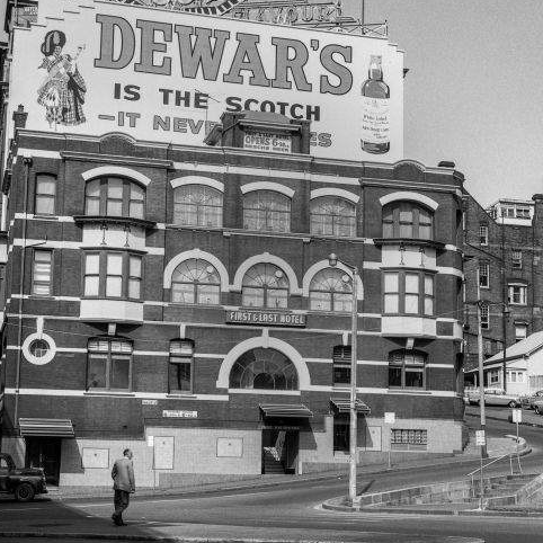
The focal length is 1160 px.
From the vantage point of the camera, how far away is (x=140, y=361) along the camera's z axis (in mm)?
56329

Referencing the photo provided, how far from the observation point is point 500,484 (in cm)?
4167

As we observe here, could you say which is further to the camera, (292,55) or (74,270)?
(292,55)

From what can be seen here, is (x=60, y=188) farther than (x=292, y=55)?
No

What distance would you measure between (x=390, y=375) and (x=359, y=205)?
8.92 m

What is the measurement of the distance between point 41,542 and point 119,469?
4258 millimetres

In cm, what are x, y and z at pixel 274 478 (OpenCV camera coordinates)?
(14, 995, 5597)

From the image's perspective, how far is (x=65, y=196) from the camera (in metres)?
56.0

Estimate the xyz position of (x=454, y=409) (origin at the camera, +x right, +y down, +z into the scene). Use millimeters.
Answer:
(9499, 7160, 60152)

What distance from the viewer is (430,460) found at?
192 ft

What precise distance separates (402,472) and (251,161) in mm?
17454

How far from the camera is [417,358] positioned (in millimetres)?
60073

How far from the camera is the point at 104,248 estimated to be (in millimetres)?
55787

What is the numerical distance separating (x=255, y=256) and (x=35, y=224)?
10.9 meters

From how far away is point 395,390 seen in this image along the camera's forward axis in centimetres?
5928

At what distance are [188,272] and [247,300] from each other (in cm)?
325

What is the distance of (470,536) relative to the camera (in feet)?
75.1

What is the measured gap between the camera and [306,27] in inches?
2708

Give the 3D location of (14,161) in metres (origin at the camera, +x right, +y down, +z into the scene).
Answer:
(-12.79, -5.46, 58.08)

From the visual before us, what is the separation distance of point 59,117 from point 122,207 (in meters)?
9.13
